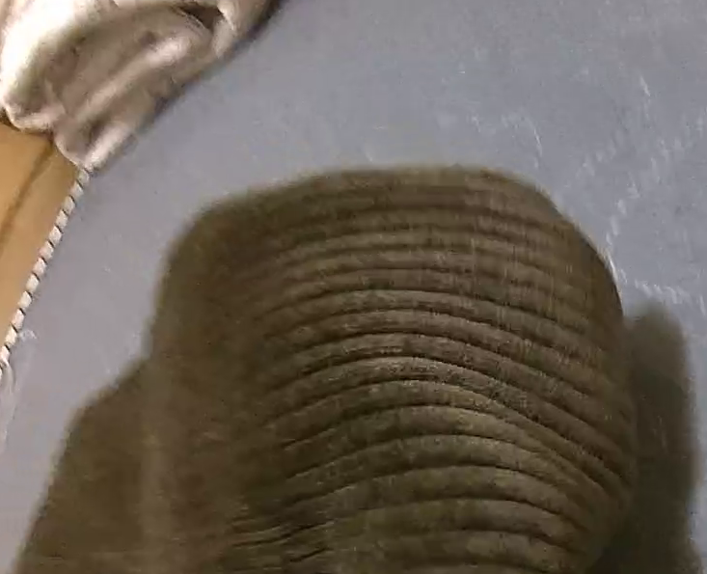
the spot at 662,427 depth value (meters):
0.19
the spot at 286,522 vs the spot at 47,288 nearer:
spot at 286,522
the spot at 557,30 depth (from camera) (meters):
0.35
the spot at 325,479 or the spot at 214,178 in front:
spot at 325,479
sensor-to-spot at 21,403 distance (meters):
0.85
